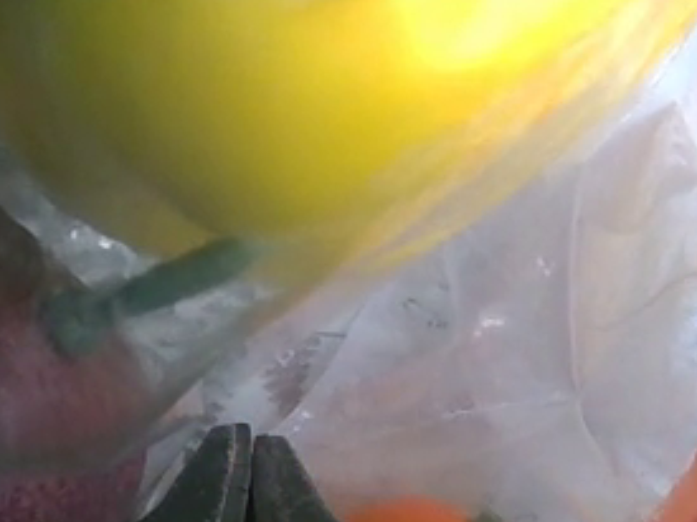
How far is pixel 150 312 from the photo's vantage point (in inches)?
5.66

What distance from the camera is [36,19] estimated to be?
10.5 cm

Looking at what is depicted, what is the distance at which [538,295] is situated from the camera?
0.189 metres

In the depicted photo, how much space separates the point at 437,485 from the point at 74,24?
4.84 inches

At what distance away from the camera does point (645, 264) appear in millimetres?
201

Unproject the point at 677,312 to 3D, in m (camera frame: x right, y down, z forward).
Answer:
(0.068, 0.011, 0.211)

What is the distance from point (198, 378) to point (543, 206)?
0.230ft

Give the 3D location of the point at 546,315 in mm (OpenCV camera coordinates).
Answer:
(37, 11, 192)

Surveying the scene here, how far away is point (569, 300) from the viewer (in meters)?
0.194

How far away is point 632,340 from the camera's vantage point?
0.208 metres

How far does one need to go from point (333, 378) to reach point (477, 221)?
36 mm

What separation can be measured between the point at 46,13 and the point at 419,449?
113 millimetres

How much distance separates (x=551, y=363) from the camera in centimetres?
19.9

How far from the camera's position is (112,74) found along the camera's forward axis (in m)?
0.105

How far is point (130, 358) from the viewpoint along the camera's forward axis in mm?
146

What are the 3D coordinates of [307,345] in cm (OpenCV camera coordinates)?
(-0.7, 1.4, 16.3)
